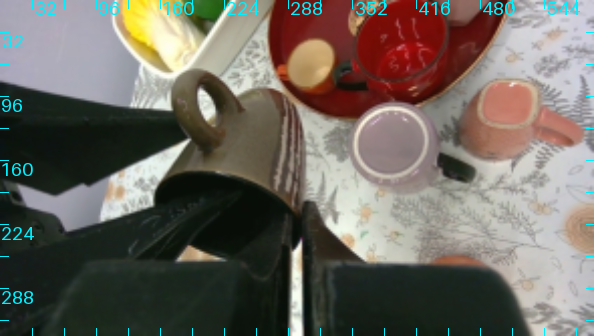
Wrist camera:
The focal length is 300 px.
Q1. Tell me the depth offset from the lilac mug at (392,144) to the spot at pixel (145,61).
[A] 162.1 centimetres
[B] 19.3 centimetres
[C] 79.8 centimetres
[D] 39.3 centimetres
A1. [B] 19.3 centimetres

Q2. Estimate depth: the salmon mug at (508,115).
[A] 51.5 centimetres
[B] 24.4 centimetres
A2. [B] 24.4 centimetres

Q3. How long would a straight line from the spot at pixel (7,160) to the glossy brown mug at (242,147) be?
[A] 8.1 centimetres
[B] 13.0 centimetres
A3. [A] 8.1 centimetres

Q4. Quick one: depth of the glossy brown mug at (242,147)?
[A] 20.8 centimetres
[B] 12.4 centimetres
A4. [B] 12.4 centimetres

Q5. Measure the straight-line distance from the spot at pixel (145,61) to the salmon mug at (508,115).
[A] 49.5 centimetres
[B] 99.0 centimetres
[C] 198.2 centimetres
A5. [A] 49.5 centimetres

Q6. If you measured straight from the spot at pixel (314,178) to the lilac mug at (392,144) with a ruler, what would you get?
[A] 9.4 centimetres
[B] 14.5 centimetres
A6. [B] 14.5 centimetres

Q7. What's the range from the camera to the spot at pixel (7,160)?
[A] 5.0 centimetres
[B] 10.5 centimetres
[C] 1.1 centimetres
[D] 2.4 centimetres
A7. [B] 10.5 centimetres

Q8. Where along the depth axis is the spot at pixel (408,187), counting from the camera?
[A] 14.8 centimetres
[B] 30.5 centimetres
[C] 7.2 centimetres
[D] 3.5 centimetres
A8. [B] 30.5 centimetres

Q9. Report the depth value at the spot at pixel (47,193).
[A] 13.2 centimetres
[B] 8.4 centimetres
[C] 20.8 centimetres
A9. [A] 13.2 centimetres

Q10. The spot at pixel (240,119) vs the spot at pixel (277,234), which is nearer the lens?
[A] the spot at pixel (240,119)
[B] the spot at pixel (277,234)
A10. [B] the spot at pixel (277,234)

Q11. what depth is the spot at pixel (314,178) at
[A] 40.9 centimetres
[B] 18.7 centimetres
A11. [A] 40.9 centimetres

